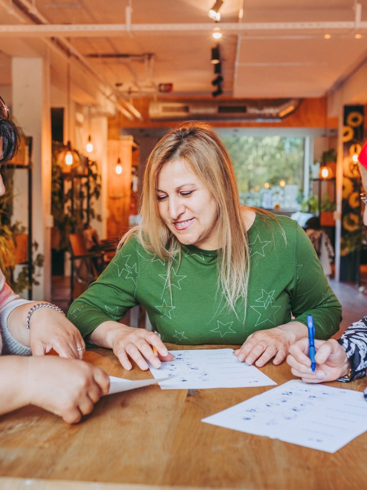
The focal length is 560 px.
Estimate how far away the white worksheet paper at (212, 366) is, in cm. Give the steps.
Edges: (150, 365), (276, 383)
Real size: about 33.7 cm
Size in the image = sqrt((276 - 150)^2 + (383 - 365)^2) = 127 px
Depth = focal length * real size / size in the image = 560 * 33.7 / 127 = 148.6 cm
